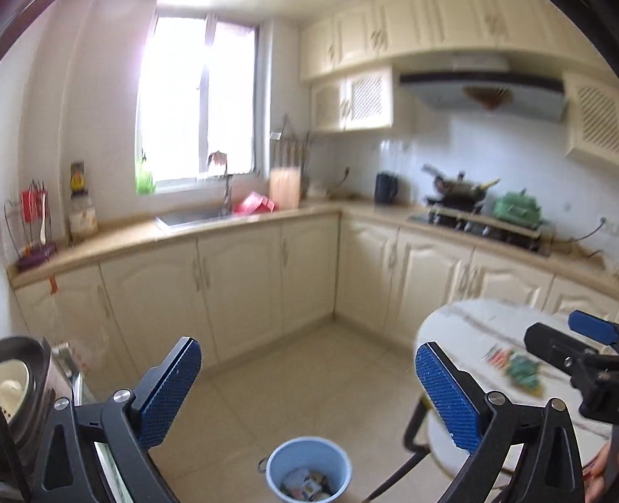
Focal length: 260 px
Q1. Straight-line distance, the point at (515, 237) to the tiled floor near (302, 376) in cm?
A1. My estimate is 128.6 cm.

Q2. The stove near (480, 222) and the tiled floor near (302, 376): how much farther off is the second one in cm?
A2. Looks like 22.1 cm.

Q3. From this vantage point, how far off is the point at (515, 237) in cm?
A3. It's about 100.9 cm away.

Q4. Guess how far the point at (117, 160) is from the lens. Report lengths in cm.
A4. Around 114.0 cm.

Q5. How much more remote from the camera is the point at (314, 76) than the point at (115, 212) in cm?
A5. Approximately 46.9 cm.

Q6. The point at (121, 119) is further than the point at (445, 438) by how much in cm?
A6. About 82.8 cm further away.

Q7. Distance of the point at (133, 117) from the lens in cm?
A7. Roughly 113.8 cm from the viewpoint.

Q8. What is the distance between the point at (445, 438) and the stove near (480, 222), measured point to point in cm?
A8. The distance is about 108.3 cm.

